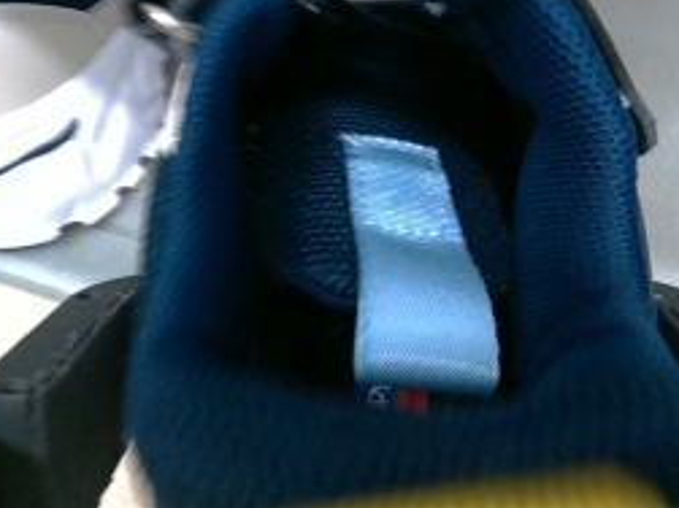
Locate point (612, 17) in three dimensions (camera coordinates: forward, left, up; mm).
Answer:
(221, -100, 87)

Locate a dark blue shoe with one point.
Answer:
[426,220]

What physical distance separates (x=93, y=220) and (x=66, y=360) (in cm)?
11.7

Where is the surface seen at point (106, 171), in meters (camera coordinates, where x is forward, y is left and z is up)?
(0.174, 0.070, 0.025)

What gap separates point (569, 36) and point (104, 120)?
13.5cm

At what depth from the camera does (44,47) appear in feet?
0.483

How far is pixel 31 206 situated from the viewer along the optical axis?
0.530ft

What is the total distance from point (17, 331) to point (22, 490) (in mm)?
118

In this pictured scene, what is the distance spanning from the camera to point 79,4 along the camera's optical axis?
14.9 cm

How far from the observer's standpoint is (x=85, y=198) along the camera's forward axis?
171 millimetres

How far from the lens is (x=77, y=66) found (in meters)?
0.157

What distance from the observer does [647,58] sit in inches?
8.27

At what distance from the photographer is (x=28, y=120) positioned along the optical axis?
153 millimetres

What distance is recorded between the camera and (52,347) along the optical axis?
0.072 meters

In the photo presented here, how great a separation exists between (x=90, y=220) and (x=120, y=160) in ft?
0.066
